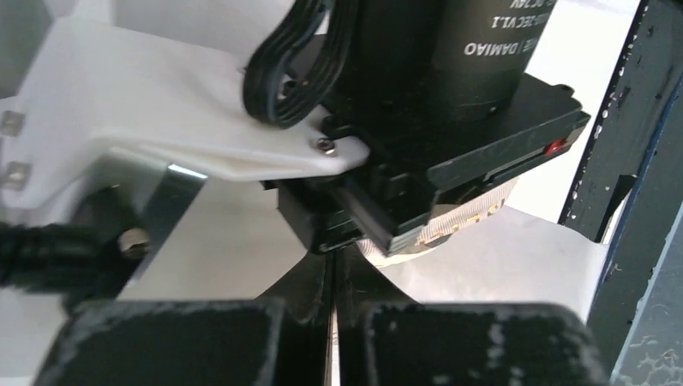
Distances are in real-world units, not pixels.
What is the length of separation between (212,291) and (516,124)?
0.193 metres

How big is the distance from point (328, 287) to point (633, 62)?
327 millimetres

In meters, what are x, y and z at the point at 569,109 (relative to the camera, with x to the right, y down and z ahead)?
(0.065, -0.024, 0.104)

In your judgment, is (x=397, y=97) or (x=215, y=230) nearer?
(x=397, y=97)

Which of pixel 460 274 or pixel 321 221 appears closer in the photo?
pixel 321 221

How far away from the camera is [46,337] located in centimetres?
19.6

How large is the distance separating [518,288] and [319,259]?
228mm

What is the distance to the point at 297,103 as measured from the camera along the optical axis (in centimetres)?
8.9

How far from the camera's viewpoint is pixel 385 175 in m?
0.077

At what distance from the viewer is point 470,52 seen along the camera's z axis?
8.6 cm

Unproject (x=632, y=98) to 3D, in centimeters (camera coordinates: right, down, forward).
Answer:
(23.1, -7.5, 29.0)

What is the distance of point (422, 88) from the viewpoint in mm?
89

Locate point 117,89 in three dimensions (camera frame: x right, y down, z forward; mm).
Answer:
(-46, -21, 75)

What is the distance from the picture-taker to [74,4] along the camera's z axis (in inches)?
6.88

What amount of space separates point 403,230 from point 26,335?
22.6 cm

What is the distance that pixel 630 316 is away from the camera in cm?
33.4

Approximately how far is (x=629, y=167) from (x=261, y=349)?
36.7 cm

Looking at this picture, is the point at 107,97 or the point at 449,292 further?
the point at 449,292

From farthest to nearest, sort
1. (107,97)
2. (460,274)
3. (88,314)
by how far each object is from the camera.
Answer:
(460,274), (107,97), (88,314)

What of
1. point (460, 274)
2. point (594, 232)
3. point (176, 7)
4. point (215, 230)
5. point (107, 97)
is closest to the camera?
point (107, 97)

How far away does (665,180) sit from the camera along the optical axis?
31.5cm

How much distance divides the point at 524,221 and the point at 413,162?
23.1cm

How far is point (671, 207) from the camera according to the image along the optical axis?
323 millimetres
